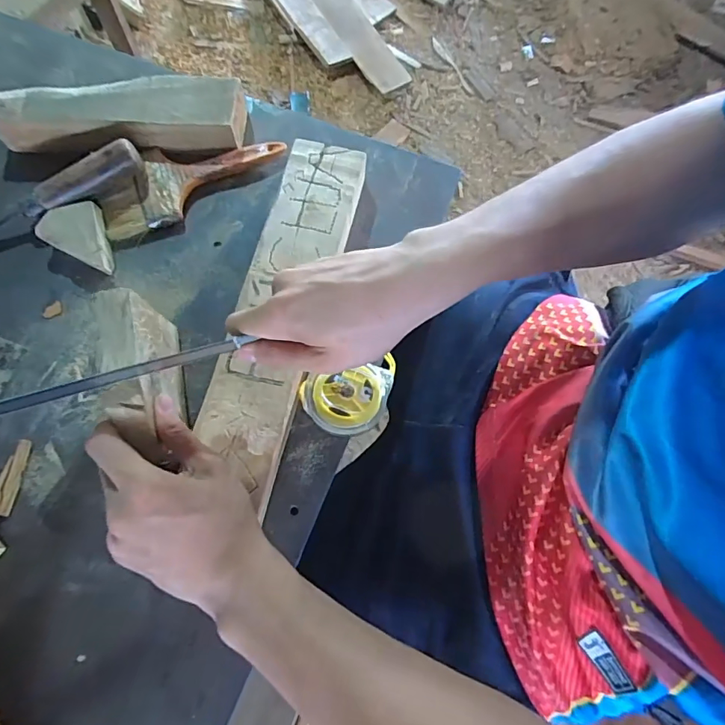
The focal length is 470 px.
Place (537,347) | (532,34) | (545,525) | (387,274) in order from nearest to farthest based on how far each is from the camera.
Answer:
1. (387,274)
2. (545,525)
3. (537,347)
4. (532,34)

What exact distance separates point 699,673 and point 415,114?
1.578 metres

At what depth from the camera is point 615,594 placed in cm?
31.0

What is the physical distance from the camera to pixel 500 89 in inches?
61.60

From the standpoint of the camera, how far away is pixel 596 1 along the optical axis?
160.7 cm

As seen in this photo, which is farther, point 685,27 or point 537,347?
point 685,27

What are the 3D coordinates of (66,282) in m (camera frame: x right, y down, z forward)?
(-0.278, -0.075, 0.439)

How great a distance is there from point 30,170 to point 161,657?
48.4 centimetres

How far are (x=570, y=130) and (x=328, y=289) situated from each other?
62.82 inches

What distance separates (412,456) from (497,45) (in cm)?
174.4

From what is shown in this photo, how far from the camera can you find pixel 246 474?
349 millimetres

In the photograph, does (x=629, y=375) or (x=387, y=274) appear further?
(x=629, y=375)

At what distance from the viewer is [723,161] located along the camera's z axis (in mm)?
287

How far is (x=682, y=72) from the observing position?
1.553 m

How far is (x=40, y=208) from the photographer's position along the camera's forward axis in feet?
1.447

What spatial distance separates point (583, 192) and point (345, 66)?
1.530m

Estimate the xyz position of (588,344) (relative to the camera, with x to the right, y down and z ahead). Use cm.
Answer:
(19.6, -1.6, 40.5)

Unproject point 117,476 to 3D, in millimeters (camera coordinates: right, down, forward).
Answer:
(-145, 68, 278)

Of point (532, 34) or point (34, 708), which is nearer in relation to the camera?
point (34, 708)

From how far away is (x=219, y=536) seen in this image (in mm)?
286

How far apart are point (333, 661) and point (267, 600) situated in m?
0.050

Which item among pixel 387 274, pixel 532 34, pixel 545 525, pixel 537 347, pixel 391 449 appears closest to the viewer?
pixel 387 274

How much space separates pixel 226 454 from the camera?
0.353 metres
